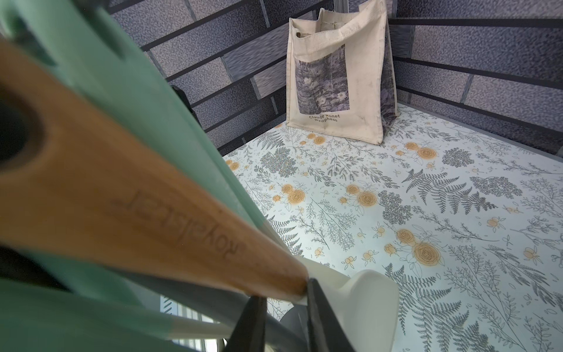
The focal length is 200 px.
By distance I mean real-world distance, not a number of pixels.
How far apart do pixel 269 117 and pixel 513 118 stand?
700 mm

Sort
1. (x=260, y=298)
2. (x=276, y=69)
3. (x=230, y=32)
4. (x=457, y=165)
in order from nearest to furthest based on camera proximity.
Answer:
(x=260, y=298) → (x=457, y=165) → (x=230, y=32) → (x=276, y=69)

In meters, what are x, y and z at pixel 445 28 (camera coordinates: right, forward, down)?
(0.398, 0.484, -0.344)

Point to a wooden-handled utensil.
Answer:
(137, 207)

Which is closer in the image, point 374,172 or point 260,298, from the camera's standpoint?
point 260,298

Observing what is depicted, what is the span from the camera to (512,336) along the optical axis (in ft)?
0.863

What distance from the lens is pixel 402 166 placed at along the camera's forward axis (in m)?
0.490

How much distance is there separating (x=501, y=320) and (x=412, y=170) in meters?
0.285

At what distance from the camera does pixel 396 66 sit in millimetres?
648

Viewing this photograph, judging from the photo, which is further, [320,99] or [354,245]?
[320,99]

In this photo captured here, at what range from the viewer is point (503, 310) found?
0.922 feet

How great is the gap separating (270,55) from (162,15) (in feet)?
1.068

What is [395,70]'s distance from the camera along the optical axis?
65.6 cm

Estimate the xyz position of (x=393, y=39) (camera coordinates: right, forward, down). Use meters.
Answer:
(0.340, 0.612, -0.400)

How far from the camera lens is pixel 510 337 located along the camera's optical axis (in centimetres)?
26.3

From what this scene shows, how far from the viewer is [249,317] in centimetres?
7.0

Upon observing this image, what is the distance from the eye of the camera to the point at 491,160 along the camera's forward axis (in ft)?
1.419

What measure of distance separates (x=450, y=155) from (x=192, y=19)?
29.57 inches
